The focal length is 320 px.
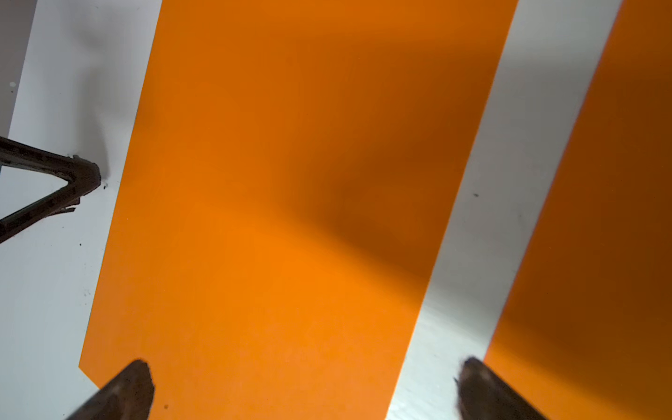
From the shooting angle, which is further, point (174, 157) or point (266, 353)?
point (174, 157)

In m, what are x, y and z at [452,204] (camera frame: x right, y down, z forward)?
(0.047, -0.003, 0.136)

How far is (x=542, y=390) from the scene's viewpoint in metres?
0.126

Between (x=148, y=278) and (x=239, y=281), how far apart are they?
0.074 meters

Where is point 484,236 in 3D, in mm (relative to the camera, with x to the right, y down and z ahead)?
(57, 9, 132)

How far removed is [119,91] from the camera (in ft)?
0.698

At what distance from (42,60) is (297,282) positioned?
30.7 cm

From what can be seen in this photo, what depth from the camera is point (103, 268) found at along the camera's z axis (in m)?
0.215

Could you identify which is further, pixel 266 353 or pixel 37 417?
pixel 37 417

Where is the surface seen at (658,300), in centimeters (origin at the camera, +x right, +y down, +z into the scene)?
(10.3, 2.7, 11.6)

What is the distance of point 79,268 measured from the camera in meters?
0.225

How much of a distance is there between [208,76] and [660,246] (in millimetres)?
213

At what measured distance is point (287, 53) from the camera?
0.164 metres

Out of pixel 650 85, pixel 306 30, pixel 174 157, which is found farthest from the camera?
pixel 174 157

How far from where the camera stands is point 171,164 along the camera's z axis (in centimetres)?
19.2

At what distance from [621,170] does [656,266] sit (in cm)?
3.0

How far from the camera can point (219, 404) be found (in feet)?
0.575

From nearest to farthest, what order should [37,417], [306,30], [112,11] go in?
[306,30], [112,11], [37,417]

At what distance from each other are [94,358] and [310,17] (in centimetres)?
25.8

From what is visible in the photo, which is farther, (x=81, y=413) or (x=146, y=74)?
(x=146, y=74)

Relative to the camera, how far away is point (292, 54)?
0.163 metres

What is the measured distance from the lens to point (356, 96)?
15.1cm

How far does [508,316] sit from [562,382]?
25 mm
